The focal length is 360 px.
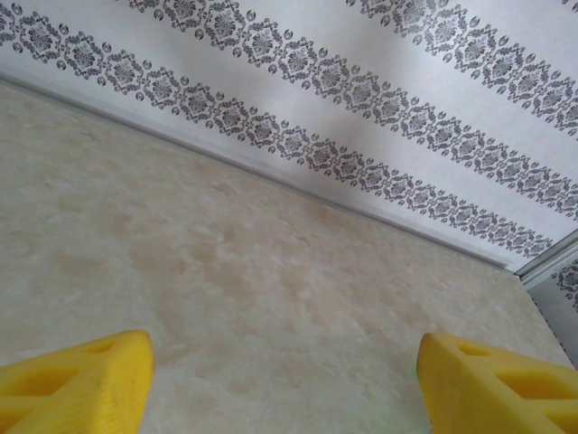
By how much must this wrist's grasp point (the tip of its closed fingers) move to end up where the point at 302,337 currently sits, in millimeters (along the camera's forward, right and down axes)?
(359, 23, 116)

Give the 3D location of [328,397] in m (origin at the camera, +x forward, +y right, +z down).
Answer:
(0.412, 0.053, 0.206)

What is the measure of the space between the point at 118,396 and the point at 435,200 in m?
0.759

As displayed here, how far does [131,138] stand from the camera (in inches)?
22.33

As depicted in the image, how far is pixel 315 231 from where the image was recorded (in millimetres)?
617

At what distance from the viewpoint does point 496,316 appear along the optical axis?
0.690 meters

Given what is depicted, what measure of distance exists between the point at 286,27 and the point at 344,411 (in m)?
0.521

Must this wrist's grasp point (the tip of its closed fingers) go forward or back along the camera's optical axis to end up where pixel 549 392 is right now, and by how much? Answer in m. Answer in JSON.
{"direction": "back", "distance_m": 0.026}

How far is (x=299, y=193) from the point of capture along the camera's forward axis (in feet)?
2.239

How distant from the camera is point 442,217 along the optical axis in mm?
773

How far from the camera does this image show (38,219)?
402mm

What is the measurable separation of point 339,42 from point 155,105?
31.3cm

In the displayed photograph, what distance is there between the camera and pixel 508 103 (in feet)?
1.986

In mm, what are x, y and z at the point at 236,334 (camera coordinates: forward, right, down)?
(415, -55, 133)

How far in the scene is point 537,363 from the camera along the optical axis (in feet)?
0.237

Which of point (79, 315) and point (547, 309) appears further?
point (547, 309)

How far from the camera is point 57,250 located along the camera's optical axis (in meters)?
0.386

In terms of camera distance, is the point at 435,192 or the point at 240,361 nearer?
the point at 240,361

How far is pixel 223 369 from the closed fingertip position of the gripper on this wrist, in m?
0.319

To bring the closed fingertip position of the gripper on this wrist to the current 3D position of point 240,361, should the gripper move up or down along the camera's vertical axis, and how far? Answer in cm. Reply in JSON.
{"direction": "down", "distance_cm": 12.3}

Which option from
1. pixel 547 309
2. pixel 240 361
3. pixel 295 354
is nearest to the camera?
pixel 240 361

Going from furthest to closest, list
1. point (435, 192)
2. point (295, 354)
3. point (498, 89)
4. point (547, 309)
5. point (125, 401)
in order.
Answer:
point (547, 309) → point (435, 192) → point (498, 89) → point (295, 354) → point (125, 401)

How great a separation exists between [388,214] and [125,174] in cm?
52.4

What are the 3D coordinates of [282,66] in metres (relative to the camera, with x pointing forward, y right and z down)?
(0.557, -0.001, -0.241)

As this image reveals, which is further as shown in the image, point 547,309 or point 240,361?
point 547,309

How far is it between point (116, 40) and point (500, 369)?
0.616 m

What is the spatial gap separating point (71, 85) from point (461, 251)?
0.860 metres
